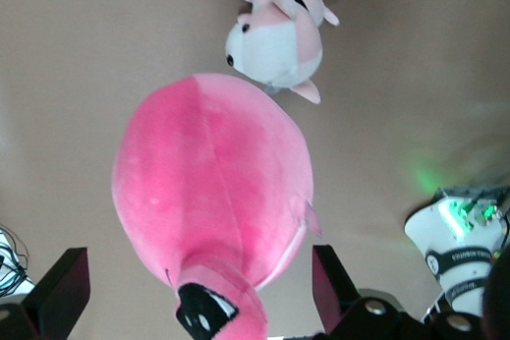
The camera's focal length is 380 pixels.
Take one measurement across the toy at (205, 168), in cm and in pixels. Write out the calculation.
Real size ≈ 14.4 cm
Opposite edges: (165, 86), (264, 285)
Apparent size = √((264 - 165)² + (285 - 86)²) = 222 px
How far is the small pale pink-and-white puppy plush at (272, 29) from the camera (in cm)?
47.7
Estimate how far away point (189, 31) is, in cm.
56.8
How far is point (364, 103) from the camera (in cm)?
66.8
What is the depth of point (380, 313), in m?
0.100
